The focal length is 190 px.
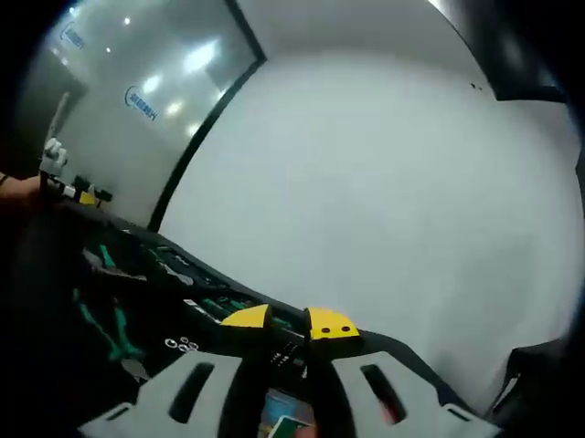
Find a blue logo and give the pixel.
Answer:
[142, 100]

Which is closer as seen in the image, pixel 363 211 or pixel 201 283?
pixel 201 283

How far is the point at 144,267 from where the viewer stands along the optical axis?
247mm

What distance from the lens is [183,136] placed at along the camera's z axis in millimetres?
935

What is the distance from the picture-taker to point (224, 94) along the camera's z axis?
1076mm

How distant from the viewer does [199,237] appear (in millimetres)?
795

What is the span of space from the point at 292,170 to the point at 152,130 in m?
0.772

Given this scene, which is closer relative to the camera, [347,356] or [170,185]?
[347,356]

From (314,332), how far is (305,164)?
73.2cm

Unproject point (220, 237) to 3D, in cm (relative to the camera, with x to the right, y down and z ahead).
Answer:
(-28.9, 8.2, 76.3)

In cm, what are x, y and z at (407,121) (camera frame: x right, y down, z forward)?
(53.4, -44.1, 68.5)

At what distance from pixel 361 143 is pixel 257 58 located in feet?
4.105

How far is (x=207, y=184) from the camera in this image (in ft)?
2.893

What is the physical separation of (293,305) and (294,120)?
0.808 meters

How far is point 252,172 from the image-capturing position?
82.2cm

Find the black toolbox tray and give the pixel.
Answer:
[55,301]

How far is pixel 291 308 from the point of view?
525mm

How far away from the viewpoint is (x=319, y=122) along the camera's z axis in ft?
2.666

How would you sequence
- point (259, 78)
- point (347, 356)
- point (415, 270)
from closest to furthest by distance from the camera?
point (347, 356) → point (415, 270) → point (259, 78)
